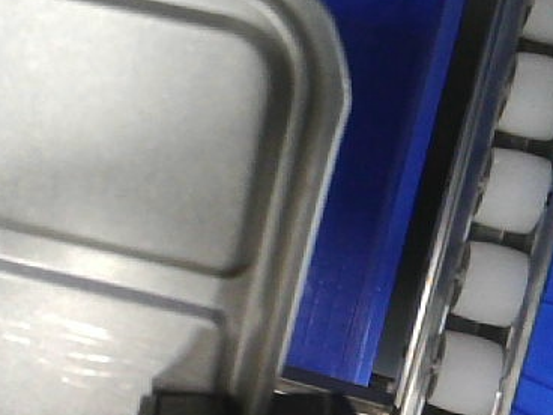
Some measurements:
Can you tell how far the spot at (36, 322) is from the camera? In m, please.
0.123 m.
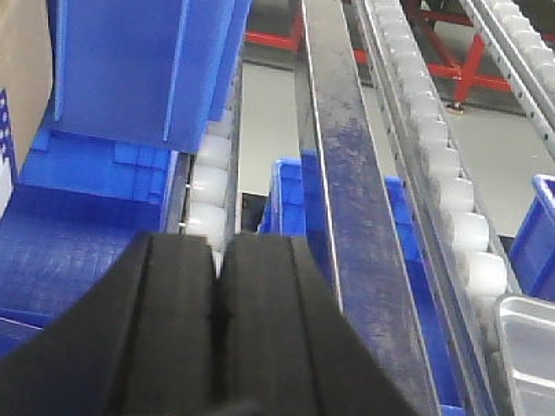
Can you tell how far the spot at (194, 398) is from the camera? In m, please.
0.082 m.
